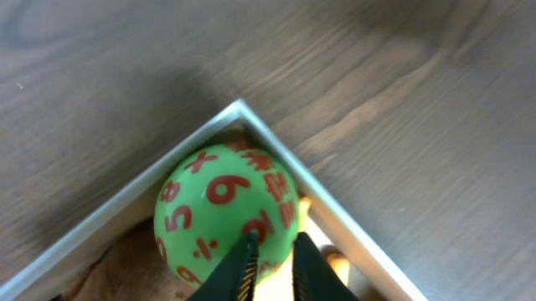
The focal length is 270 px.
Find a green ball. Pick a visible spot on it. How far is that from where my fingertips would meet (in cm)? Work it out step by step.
Where the fingertips would meet: pixel (267, 246), depth ~ 9.5 cm
Green ball: pixel (228, 196), depth ~ 9.7 cm
Ahead = object depth - fingertip depth = 9.7 - 9.5 = 0.2 cm
Right of the fingertips ~ -1.4 cm
Down from the fingertips ~ -1.8 cm
Total distance = sqrt(ahead**2 + right**2 + down**2) = sqrt(0.2**2 + (-1.4)**2 + (-1.8)**2) = 2.3 cm
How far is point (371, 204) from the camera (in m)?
0.21
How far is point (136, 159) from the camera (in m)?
0.21
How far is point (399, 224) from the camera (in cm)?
21.2
